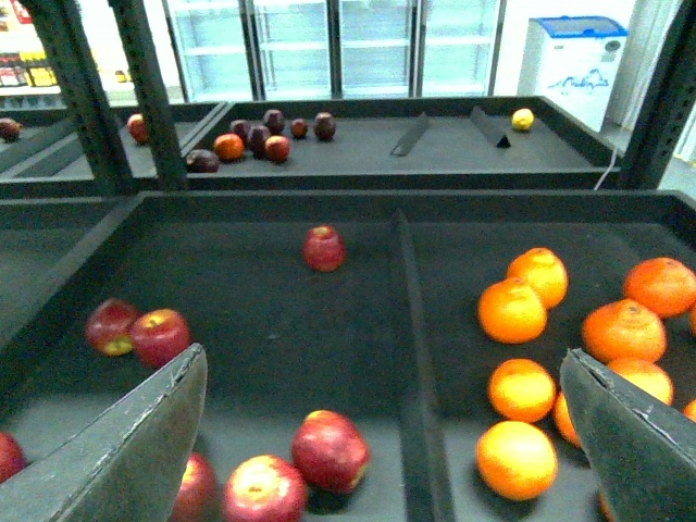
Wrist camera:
Seen from the wrist camera, is moving the red apples toward the oranges a move to the right or to the left?
1: left
2: right
Answer:
2
Looking at the gripper camera image, is one of the oranges wider than 19 cm?
1: No
2: Yes
Answer:
1
Is the width of one of the red apples greater than 3.7 cm?
1: No
2: Yes
Answer:
2
In the image, going from the red apples to the oranges, is the direction up or down?
1: down
2: up
Answer:
2
